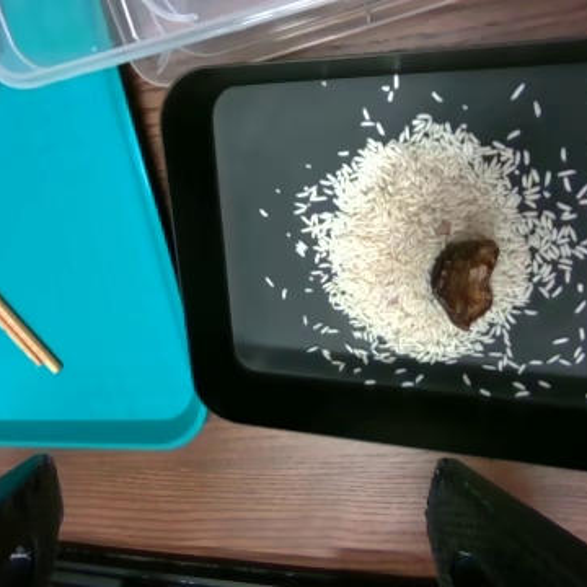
Measured along the approach axis, the fingertips are short of the teal tray at pixel (30, 188) by 255 millimeters.
The horizontal offset in the image from the tool tip to the teal tray at pixel (30, 188) is 134 millimeters to the left.
